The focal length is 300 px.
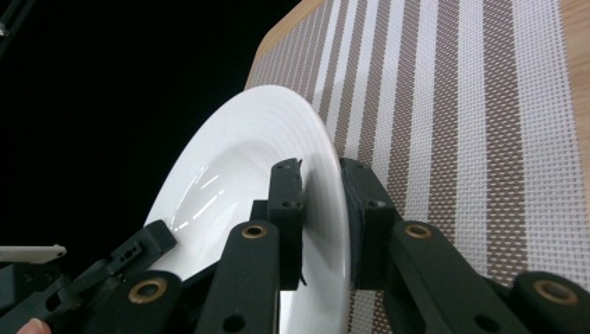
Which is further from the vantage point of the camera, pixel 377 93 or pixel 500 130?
pixel 377 93

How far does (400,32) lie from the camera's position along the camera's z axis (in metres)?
0.182

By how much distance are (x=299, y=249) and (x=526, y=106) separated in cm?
10.0

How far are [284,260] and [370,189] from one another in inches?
1.18

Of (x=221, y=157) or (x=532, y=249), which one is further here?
(x=221, y=157)

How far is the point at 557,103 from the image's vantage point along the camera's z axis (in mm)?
102

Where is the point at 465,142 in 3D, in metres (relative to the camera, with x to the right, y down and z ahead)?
(0.070, -0.010, 0.124)

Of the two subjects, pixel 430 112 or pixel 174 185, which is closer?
pixel 430 112

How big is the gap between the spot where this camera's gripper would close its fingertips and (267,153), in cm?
6.0

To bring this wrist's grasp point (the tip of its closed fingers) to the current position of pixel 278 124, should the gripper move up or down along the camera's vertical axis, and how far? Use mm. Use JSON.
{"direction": "up", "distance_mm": 26}

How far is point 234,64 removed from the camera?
1050 mm

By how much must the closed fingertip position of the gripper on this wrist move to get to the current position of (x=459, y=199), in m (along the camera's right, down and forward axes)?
(0.055, 0.006, 0.005)

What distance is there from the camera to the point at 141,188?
3.069ft

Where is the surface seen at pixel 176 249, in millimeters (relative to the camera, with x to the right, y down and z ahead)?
(-83, 59, 212)

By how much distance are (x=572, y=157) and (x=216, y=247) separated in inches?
7.13

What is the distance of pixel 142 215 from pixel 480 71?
1008 millimetres

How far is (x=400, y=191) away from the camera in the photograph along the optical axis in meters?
0.141

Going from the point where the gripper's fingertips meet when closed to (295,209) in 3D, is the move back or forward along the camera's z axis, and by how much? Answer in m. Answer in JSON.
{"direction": "back", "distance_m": 0.037}

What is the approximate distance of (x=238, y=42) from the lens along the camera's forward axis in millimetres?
1049

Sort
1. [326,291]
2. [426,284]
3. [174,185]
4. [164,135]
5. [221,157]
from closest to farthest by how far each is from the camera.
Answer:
[426,284]
[326,291]
[221,157]
[174,185]
[164,135]

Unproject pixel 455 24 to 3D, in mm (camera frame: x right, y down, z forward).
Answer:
(81, -71, 150)

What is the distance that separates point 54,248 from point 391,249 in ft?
0.935

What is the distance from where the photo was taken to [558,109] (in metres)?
0.102

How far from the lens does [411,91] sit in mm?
158

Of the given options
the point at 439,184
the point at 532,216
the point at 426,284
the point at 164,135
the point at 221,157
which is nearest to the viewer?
the point at 426,284

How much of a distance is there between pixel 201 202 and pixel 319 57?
0.498ft

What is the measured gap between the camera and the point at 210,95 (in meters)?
1.020
